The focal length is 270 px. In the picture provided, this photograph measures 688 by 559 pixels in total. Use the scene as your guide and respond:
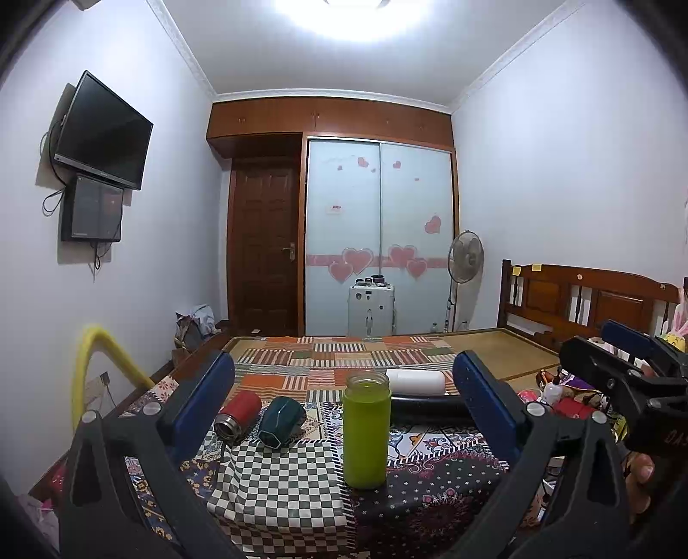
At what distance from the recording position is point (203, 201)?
2.285m

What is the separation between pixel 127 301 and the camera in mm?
1156

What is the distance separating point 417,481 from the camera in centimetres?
29.0

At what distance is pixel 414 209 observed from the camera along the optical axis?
2389 mm

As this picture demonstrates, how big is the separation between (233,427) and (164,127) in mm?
1961

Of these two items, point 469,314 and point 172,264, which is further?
point 469,314

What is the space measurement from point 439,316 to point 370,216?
3.883 ft

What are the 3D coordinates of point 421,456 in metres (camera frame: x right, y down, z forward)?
(0.128, 0.296, 0.351)

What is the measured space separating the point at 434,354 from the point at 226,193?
2747 mm

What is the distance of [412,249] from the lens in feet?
7.932

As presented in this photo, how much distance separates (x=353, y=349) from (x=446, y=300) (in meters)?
1.458

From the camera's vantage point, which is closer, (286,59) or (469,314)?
(286,59)

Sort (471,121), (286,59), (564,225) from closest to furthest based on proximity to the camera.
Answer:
(564,225) → (286,59) → (471,121)

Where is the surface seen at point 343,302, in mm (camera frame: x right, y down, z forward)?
(-7, 232, 2412)

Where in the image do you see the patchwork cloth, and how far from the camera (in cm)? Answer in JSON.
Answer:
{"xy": [275, 486], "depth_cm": 28.2}

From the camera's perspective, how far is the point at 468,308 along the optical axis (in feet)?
7.343

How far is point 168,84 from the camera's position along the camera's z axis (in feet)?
3.877

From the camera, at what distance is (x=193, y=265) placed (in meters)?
2.156
